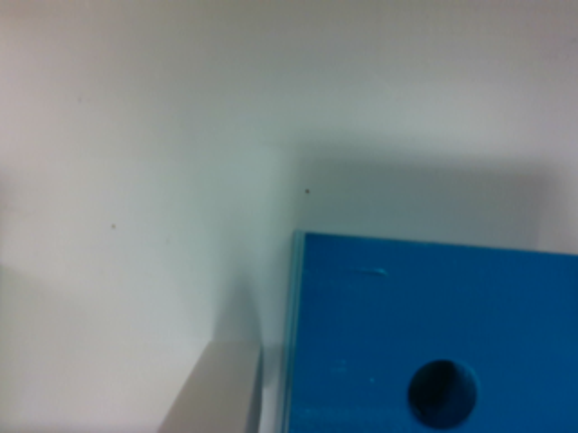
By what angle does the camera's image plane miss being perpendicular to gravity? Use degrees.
5 deg
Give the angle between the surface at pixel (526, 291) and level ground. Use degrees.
1 deg
